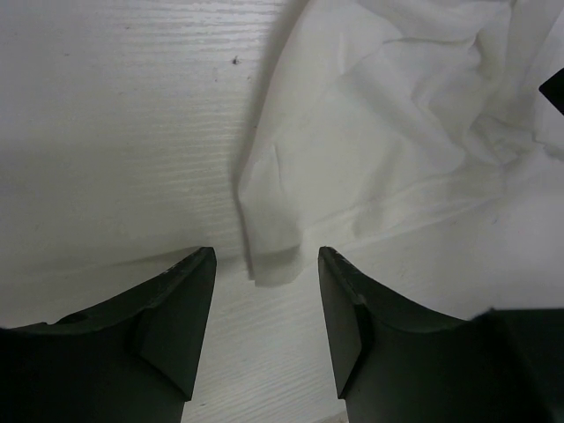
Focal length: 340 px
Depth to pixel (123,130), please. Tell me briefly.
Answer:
Seen from the camera, pixel (123,130) lies at a depth of 4.9 inches.
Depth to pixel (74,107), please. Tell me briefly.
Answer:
Seen from the camera, pixel (74,107) lies at a depth of 4.6 inches.
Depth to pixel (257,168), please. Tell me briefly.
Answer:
Seen from the camera, pixel (257,168) lies at a depth of 6.0 inches.
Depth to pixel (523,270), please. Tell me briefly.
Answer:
Seen from the camera, pixel (523,270) lies at a depth of 10.9 inches.
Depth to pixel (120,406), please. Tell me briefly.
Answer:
Seen from the camera, pixel (120,406) lies at a depth of 2.7 inches.
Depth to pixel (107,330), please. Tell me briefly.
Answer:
Seen from the camera, pixel (107,330) lies at a depth of 2.4 inches.
